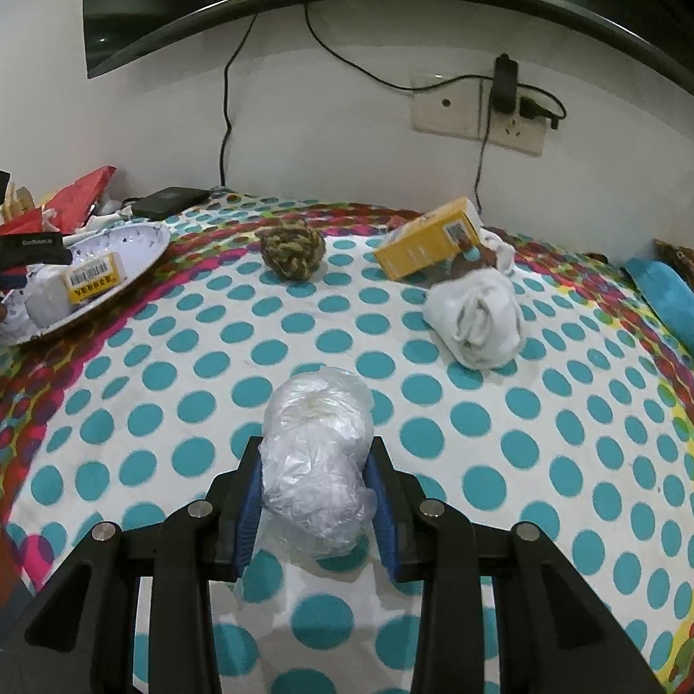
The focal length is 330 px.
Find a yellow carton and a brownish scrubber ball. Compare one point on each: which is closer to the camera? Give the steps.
Yellow carton: pixel (436, 236), depth ≈ 22.2 cm
Brownish scrubber ball: pixel (290, 248), depth ≈ 24.5 cm
Compare the depths: 22.2 < 24.5
Closer: yellow carton
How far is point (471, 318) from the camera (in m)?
0.165
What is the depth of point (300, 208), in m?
0.421
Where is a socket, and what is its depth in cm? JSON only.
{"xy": [448, 110], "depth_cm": 28.9}
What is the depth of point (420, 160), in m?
0.354
